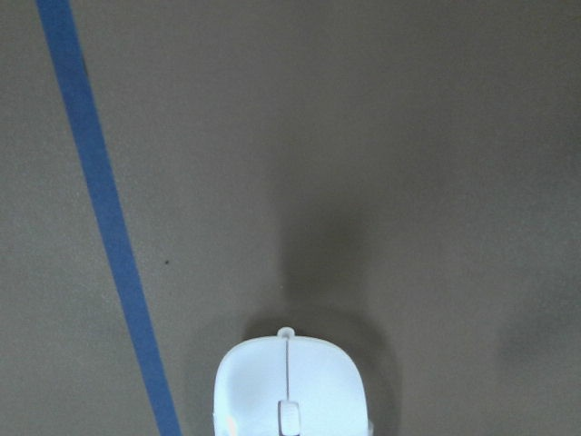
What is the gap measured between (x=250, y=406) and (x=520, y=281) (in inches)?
4.27

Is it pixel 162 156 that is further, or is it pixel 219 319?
pixel 219 319

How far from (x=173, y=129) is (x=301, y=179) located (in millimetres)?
46

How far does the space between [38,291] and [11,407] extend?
73mm

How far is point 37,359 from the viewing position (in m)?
0.184

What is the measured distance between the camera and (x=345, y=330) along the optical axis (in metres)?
0.167

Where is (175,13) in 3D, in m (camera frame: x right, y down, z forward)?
(-0.034, -0.061, 0.125)

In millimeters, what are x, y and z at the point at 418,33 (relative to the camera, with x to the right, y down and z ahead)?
(37, -54, 122)

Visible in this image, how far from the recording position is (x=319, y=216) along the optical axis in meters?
0.148

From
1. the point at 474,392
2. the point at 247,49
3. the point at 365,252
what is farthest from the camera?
the point at 474,392

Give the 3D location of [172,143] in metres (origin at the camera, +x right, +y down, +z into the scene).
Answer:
(-0.039, -0.025, 0.141)

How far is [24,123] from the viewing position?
5.57 inches

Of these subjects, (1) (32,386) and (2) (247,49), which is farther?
(1) (32,386)

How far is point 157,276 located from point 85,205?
0.037m

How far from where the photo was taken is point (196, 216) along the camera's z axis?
152 mm

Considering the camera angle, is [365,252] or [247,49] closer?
[247,49]

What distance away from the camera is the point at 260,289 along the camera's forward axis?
0.533 ft

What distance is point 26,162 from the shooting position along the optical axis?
147 millimetres

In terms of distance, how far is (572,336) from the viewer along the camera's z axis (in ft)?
0.524

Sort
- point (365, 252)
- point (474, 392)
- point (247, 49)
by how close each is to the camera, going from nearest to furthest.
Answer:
1. point (247, 49)
2. point (365, 252)
3. point (474, 392)

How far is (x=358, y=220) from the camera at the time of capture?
0.486ft

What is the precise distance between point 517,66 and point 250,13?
3.17 inches

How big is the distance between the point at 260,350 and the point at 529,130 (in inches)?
4.57
